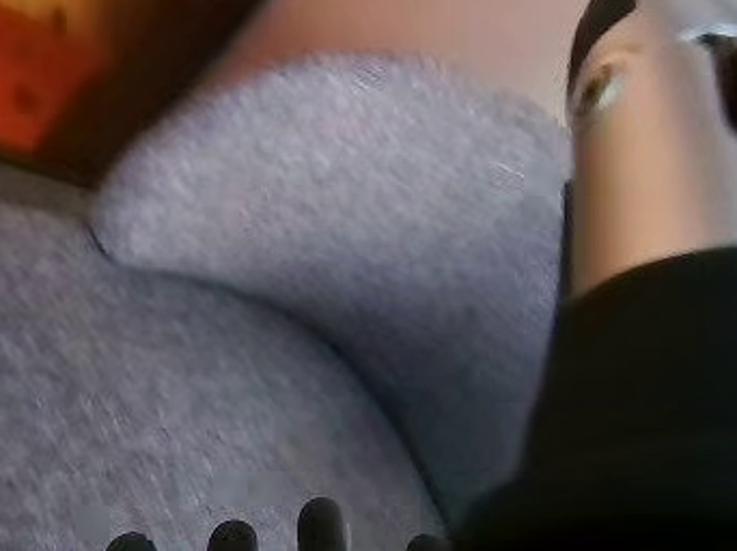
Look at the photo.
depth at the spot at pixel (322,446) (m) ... 0.62
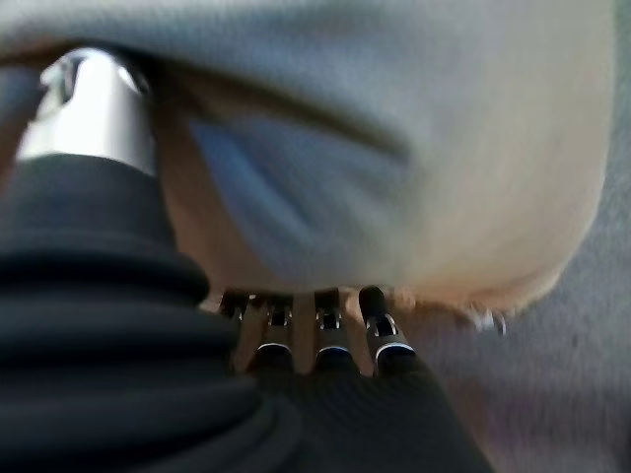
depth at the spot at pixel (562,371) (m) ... 0.24
